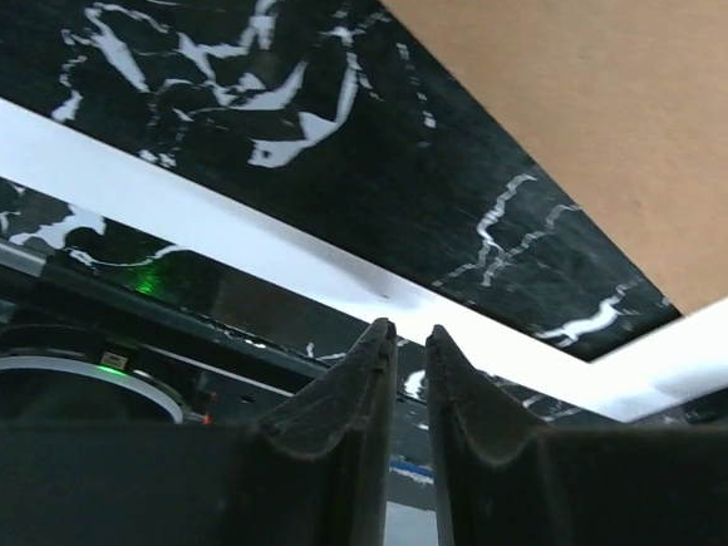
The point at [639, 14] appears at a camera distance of 8.4 cm.
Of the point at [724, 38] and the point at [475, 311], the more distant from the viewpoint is the point at [475, 311].
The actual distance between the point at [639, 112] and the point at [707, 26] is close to 1.8 cm.
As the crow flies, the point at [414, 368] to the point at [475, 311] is 4.1 cm.
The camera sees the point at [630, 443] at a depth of 3.2 cm.
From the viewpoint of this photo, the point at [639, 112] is 9.8 cm away.
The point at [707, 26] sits 8.4 cm from the camera.
